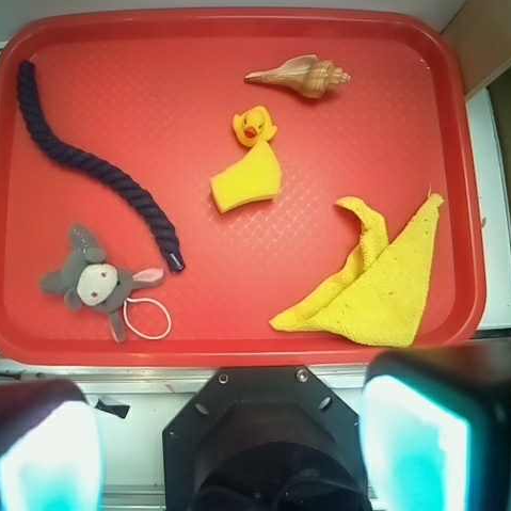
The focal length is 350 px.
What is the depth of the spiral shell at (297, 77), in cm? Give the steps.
Actual size ≈ 2.8 cm
Edge pixels: (294, 90), (303, 55)
Size in pixels = √((303 − 294)² + (90 − 55)²) = 36 px
Distance from the camera = focal length × actual size ÷ size in pixels = 350 × 2.8 ÷ 36 = 27.2 cm
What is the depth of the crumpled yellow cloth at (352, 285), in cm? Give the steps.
Actual size ≈ 10.5 cm
Edge pixels: (344, 336), (366, 205)
Size in pixels = √((366 − 344)² + (336 − 205)²) = 133 px
Distance from the camera = focal length × actual size ÷ size in pixels = 350 × 10.5 ÷ 133 = 27.6 cm
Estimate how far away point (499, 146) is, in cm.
30.0
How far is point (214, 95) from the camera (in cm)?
29.5
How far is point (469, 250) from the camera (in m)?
0.282
